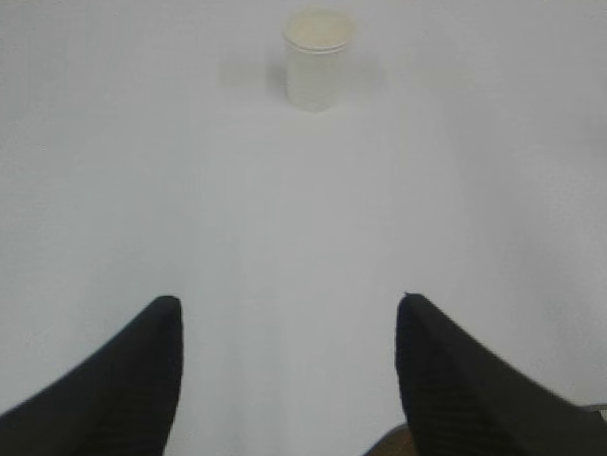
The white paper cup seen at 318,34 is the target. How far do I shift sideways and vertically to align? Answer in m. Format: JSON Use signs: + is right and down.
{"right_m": 0.033, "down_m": -0.047}

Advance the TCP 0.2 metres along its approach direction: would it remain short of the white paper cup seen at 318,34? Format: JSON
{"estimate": true}

